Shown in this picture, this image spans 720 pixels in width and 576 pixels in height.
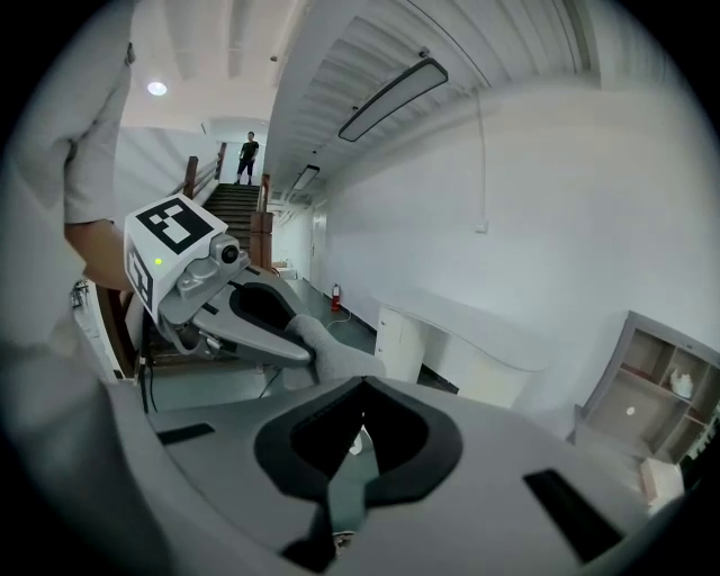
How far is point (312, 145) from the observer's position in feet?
6.506

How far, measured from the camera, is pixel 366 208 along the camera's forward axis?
2.158 metres

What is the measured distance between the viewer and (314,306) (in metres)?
2.942

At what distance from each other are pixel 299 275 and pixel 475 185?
471.6cm

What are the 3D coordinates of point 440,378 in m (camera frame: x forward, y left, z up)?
(1.381, -0.718, -0.816)

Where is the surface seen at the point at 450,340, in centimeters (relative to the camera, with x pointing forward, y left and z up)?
(130.9, -74.4, -42.5)

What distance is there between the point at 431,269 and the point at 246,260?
148.1 centimetres

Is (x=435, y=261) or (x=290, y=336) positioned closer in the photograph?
(x=290, y=336)

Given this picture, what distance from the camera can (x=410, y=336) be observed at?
1156 millimetres

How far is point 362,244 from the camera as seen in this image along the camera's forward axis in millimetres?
2285

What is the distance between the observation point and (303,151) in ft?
6.936

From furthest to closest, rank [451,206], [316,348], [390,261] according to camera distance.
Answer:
1. [390,261]
2. [451,206]
3. [316,348]

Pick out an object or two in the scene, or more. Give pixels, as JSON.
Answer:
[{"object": "cloth", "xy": [332, 352]}]

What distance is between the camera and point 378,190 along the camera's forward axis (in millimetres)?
1921

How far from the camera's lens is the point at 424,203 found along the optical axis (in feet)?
4.655

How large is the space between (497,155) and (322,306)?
301.1cm

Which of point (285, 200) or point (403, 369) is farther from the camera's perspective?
point (285, 200)

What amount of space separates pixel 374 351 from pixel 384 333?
69.6cm
